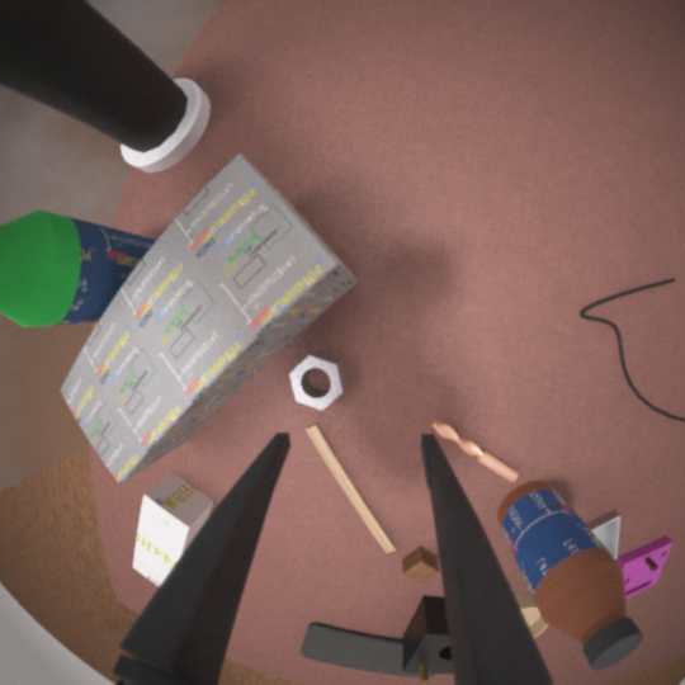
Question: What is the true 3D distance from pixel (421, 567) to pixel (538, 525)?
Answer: 0.099 meters

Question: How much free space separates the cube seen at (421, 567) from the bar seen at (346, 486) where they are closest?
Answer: 0.015 meters

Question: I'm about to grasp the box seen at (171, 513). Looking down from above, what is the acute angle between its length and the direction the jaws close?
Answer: 61°

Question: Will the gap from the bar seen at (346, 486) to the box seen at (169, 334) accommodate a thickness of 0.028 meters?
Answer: Yes

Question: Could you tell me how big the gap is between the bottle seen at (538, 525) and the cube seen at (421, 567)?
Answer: 0.059 meters

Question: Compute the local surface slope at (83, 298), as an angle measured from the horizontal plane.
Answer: 90°

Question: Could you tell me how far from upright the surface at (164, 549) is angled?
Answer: 90°

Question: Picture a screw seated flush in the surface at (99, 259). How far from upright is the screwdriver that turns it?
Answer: 90°

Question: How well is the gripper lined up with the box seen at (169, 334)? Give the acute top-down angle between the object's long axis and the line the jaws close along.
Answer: 40°

